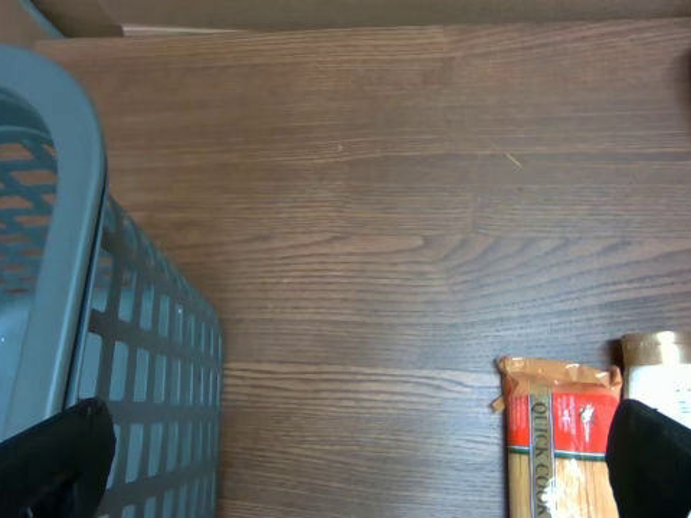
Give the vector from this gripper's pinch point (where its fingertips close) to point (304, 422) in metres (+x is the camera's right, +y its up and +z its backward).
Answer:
(-0.035, -0.106, -0.306)

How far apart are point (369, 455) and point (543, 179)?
11.84 inches

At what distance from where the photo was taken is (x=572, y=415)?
1.131 ft

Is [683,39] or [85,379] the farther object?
[683,39]

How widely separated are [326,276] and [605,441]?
0.366 meters

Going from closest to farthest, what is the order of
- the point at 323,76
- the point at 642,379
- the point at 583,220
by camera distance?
1. the point at 642,379
2. the point at 583,220
3. the point at 323,76

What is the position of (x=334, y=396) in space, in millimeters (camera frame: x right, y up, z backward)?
(-9, -119, -405)

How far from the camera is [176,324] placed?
0.945ft

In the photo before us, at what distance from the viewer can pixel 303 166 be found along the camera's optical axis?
0.481 m

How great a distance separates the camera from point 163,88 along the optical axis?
53.4 cm

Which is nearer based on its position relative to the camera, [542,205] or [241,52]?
[542,205]

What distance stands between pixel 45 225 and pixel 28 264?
0.265 feet

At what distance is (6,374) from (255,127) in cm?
32.7

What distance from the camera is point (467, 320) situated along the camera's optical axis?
41.2 centimetres

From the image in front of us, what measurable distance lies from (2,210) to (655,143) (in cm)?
53.8

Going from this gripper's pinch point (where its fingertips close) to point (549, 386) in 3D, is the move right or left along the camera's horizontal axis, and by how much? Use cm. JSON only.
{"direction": "right", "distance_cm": 15.8}

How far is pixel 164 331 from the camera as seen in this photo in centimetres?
26.9

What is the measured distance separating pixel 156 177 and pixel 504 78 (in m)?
0.382

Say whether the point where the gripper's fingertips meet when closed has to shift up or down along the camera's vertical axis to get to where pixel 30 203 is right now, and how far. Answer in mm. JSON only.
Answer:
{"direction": "up", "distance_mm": 68}

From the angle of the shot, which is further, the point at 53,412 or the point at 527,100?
the point at 527,100

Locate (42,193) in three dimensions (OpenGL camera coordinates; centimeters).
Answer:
(-16.9, 3.7, -26.3)

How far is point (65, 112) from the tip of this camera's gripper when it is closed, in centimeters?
15.9

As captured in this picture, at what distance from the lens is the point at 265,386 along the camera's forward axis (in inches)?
16.33

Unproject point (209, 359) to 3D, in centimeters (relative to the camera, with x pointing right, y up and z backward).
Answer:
(-10.6, -7.8, -36.6)

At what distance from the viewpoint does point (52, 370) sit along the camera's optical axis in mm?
144

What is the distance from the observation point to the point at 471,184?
1.487ft

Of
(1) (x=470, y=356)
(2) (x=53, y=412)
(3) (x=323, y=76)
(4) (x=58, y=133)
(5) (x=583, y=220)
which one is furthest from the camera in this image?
(3) (x=323, y=76)
